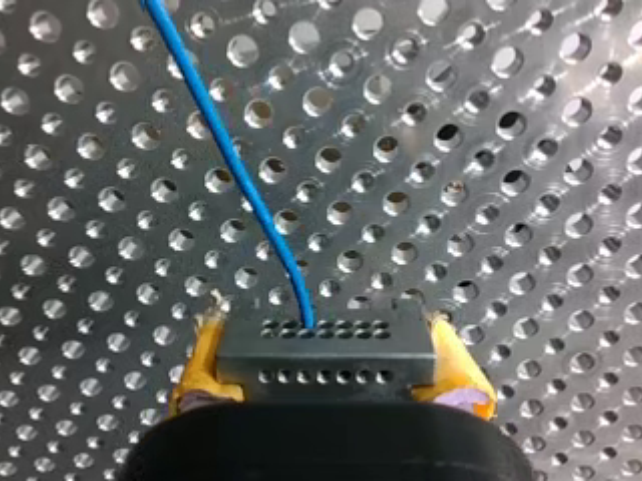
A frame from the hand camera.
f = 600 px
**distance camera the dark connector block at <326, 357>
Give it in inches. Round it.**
Around 4 in.

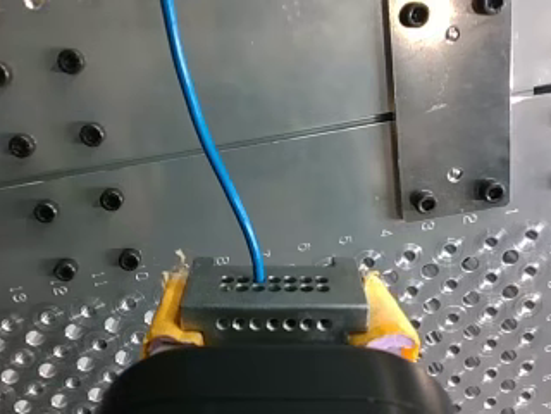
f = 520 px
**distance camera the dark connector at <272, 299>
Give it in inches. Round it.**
Around 4 in.

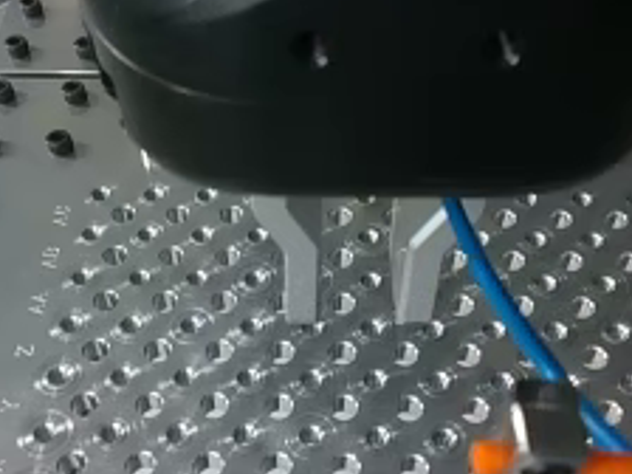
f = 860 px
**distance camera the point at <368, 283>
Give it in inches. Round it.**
Around 12 in.

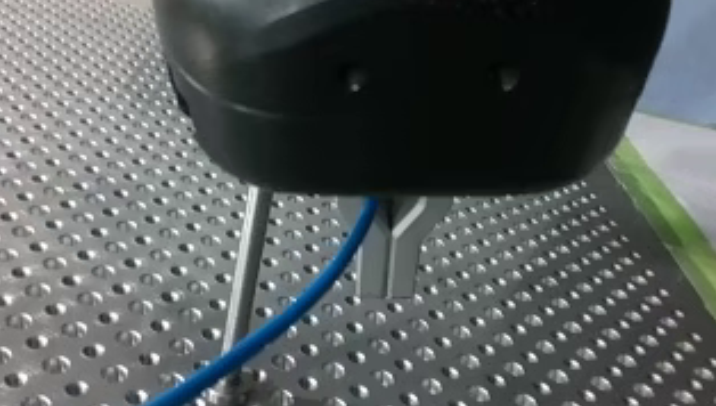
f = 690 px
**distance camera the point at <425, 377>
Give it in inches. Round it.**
Around 11 in.

